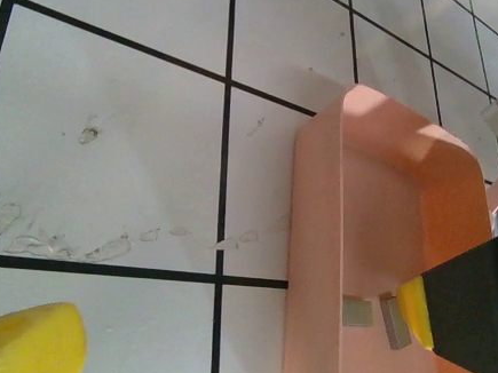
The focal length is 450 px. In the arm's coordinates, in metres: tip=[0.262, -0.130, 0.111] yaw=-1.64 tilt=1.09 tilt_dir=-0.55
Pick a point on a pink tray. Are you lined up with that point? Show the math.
Pink tray: at (390, 198)
Spot straight below the gripper: (119, 345)
Error right in the picture ≈ 0.158 m
Error up in the picture ≈ 0.095 m
Picture right, in the arm's axes = (cos(yaw), sin(yaw)) = (cos(-1.64), sin(-1.64)) = (-0.069, -0.998)
Picture up, in the arm's axes = (-sin(yaw), cos(yaw)) = (0.998, -0.069)
Move = error right · picture right + error up · picture up = 0.158 · (-0.069, -0.998) + 0.095 · (0.998, -0.069) = (0.084, -0.164) m
Target = tip + move = (0.262, -0.130) + (0.084, -0.164) = (0.346, -0.294) m
Distance to move = √(0.084² + (-0.164)²) = 0.184 m
Lined up (within 0.02 m)? 0.184 ≥ 0.02, so no
